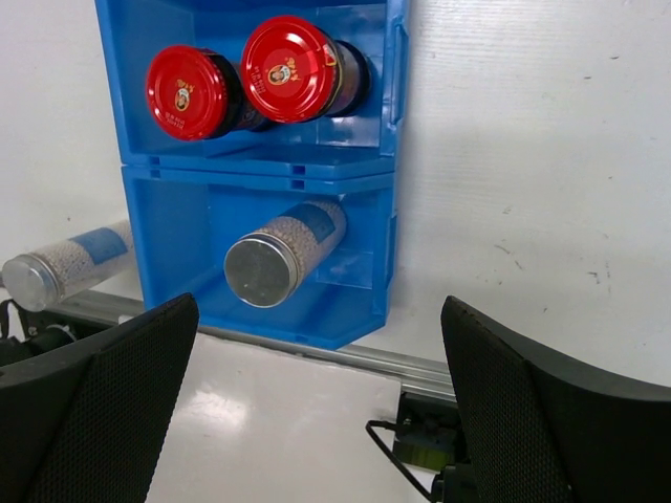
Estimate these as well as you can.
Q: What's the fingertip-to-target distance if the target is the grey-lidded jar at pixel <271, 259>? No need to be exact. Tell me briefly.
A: 0.16 m in a straight line.
